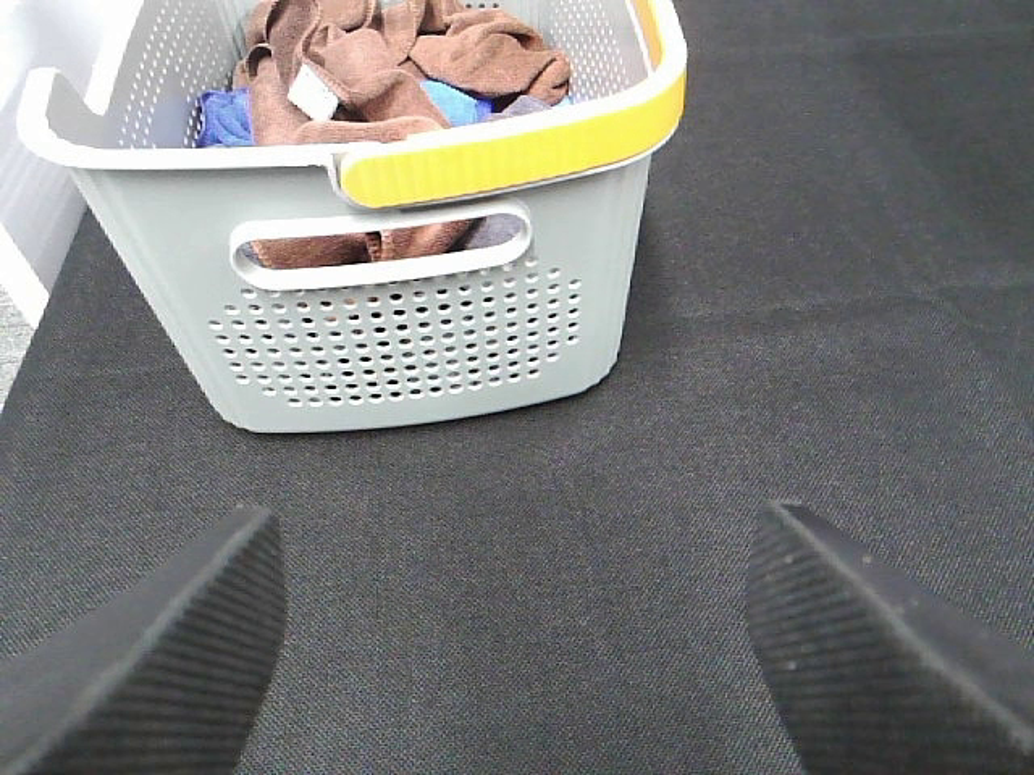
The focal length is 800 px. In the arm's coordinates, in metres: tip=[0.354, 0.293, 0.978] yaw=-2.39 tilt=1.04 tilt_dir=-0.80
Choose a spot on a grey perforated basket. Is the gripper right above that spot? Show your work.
Grey perforated basket: at (403, 323)
Spot straight below the gripper: below the picture
Offset right in the picture ~ -0.053 m
Offset up in the picture ~ 0.191 m
Picture right, in the arm's axes = (cos(yaw), sin(yaw)) = (cos(-2.39), sin(-2.39)) = (-0.731, -0.683)
Picture up, in the arm's axes = (-sin(yaw), cos(yaw)) = (0.683, -0.731)
Move = offset right * picture right + offset up * picture up = -0.053 * (-0.731, -0.683) + 0.191 * (0.683, -0.731) = (0.169, -0.103) m
Target = tip + move = (0.354, 0.293) + (0.169, -0.103) = (0.523, 0.190) m
Length of the move = sqrt(0.169**2 + (-0.103)**2) = 0.198 m
Lined up (within 0.02 m)? 0.198 >= 0.02, so no
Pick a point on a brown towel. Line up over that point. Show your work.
Brown towel: at (378, 73)
Spot straight below the gripper: below the picture
Offset right in the picture ~ -0.080 m
Offset up in the picture ~ 0.369 m
Picture right, in the arm's axes = (cos(yaw), sin(yaw)) = (cos(-2.39), sin(-2.39)) = (-0.731, -0.683)
Picture up, in the arm's axes = (-sin(yaw), cos(yaw)) = (0.683, -0.731)
Move = offset right * picture right + offset up * picture up = -0.080 * (-0.731, -0.683) + 0.369 * (0.683, -0.731) = (0.311, -0.215) m
Target = tip + move = (0.354, 0.293) + (0.311, -0.215) = (0.665, 0.078) m
Length of the move = sqrt(0.311**2 + (-0.215)**2) = 0.378 m
Already lined up (within 0.02 m)? 0.378 >= 0.02, so no
